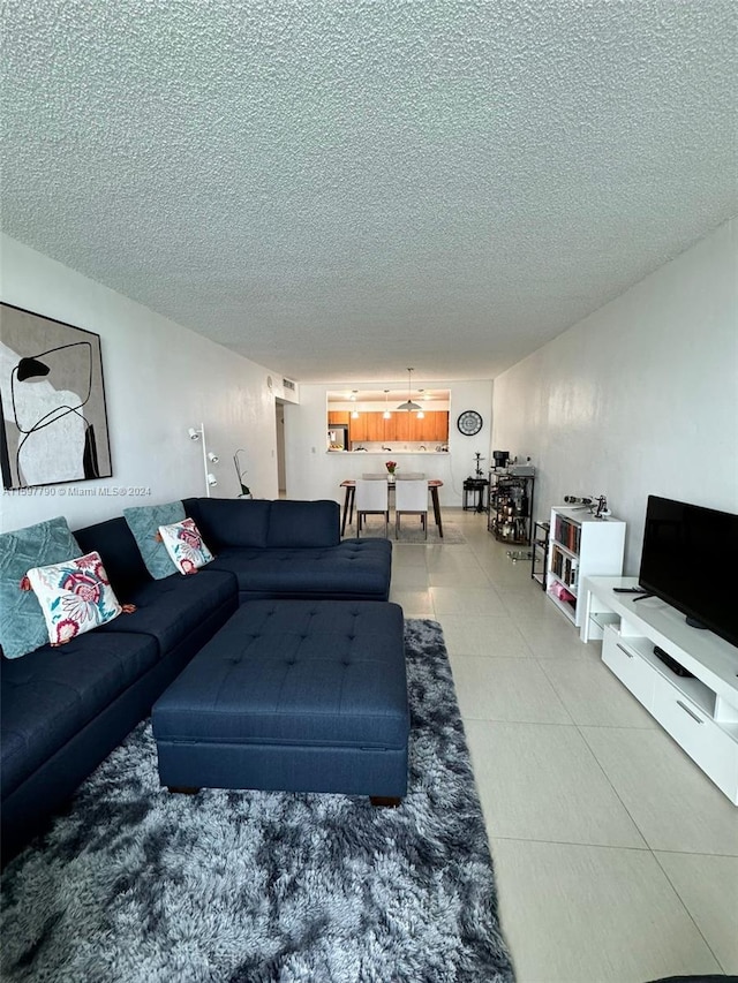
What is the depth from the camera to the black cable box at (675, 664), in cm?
190.4
